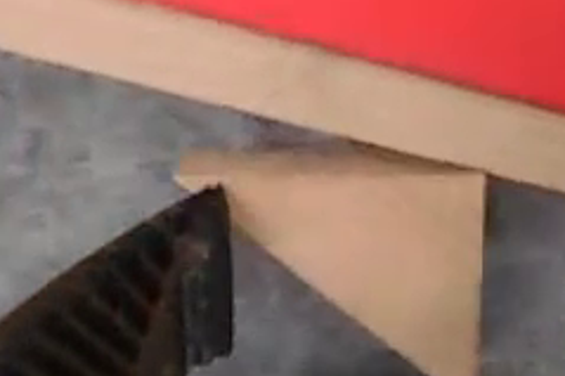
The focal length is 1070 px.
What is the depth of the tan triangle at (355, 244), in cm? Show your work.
Real size ≈ 2.0 cm
Edges: (319, 292), (421, 159)
Apparent size = sqrt((421 - 319)^2 + (292 - 159)^2) = 168 px
Depth = focal length * real size / apparent size = 1070 * 2.0 / 168 = 12.7 cm
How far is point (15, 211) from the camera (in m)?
0.13
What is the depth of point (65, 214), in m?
0.13
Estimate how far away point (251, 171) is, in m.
0.12
